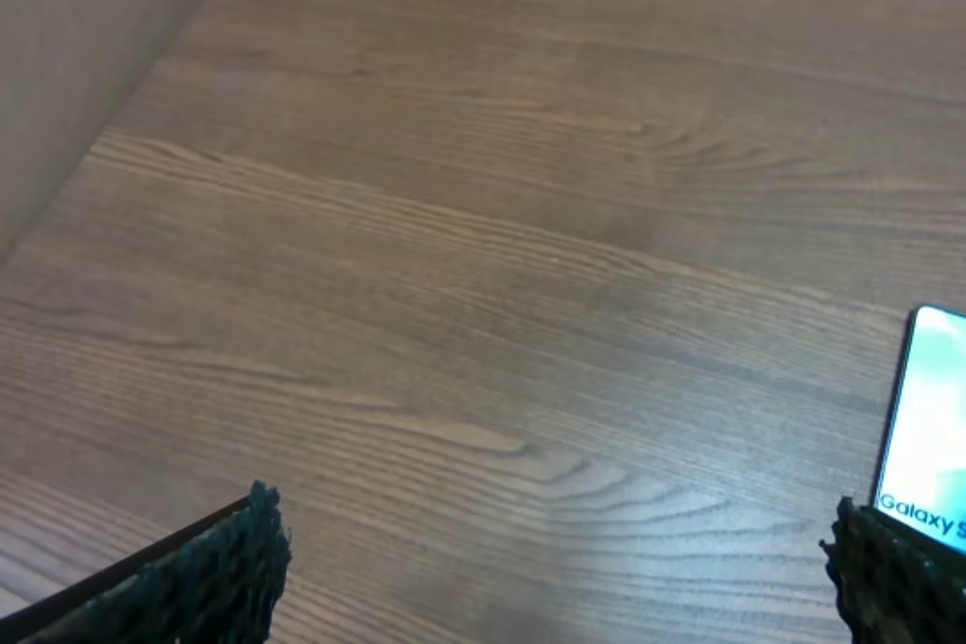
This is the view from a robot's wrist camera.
What's the approach-axis offset to the phone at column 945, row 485 from the fingertips?
(A) 63.0 cm
(B) 20.5 cm
(C) 36.0 cm
(D) 110.6 cm
(B)
The phone: left or right of the hand?
(A) right
(B) left
(A)
